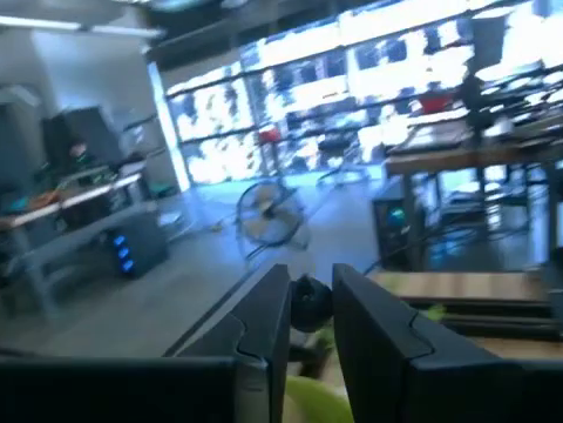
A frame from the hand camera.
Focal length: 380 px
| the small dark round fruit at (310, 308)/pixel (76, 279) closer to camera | The small dark round fruit at (310, 308) |
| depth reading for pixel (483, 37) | 258 centimeters |
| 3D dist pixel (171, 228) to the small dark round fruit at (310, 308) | 420 centimeters |
